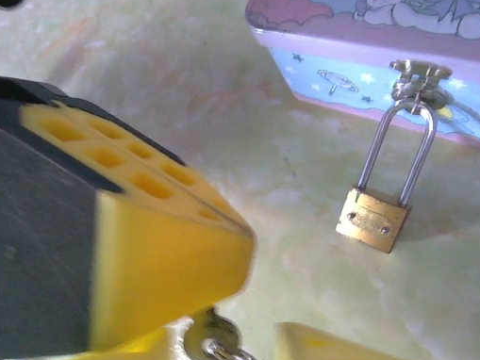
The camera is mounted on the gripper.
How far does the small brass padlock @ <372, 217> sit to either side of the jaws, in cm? 7.5 centimetres to the right
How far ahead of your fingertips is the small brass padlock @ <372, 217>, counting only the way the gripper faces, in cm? 9.2 centimetres
